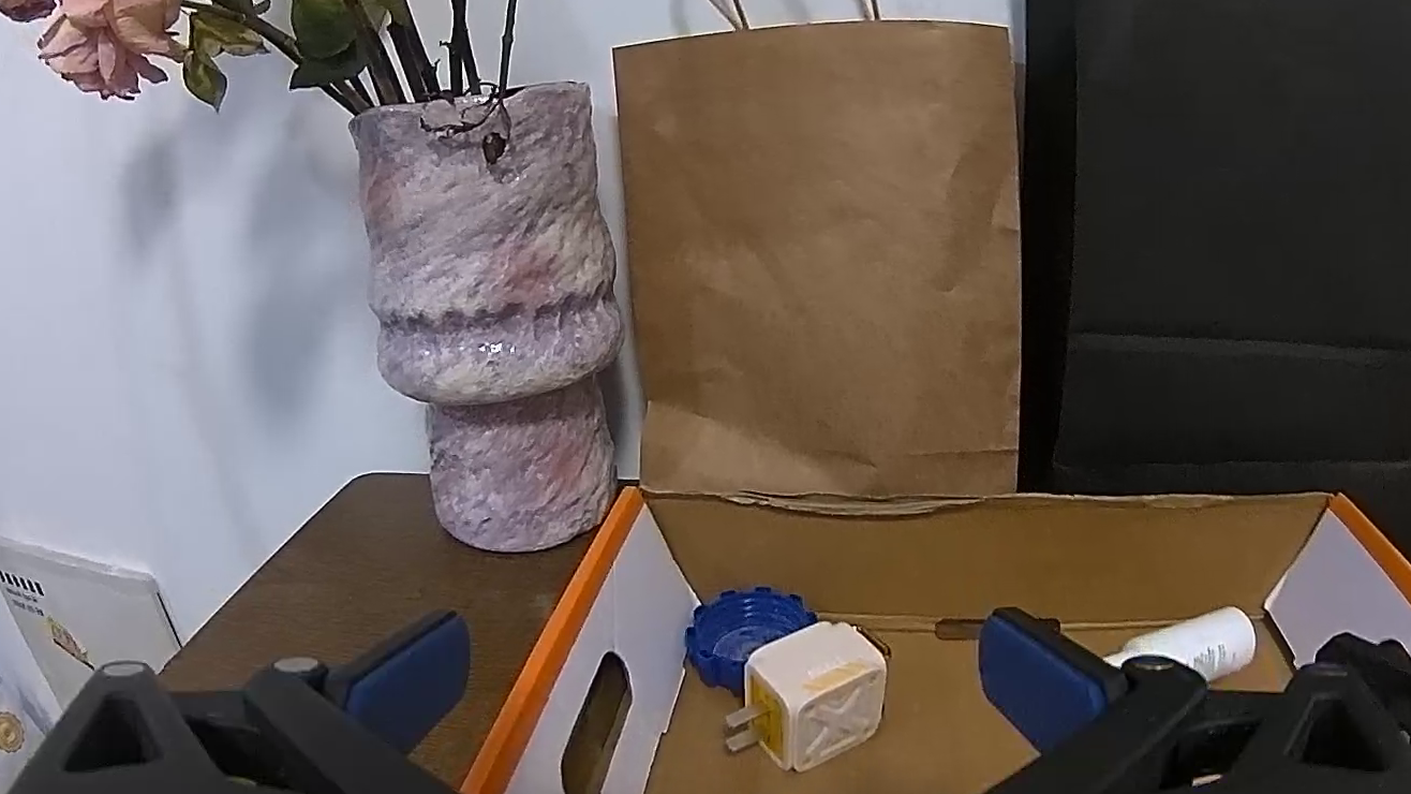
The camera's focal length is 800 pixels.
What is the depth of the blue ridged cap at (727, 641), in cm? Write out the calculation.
Actual size ≈ 4.9 cm
Opposite edges: (697, 670), (780, 592)
Apparent size = √((780 - 697)² + (670 - 592)²) = 114 px
Depth = focal length · actual size / apparent size = 800 · 4.9 / 114 = 34.4 cm
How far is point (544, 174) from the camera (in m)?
0.352
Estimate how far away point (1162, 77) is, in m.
0.288
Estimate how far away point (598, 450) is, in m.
0.441
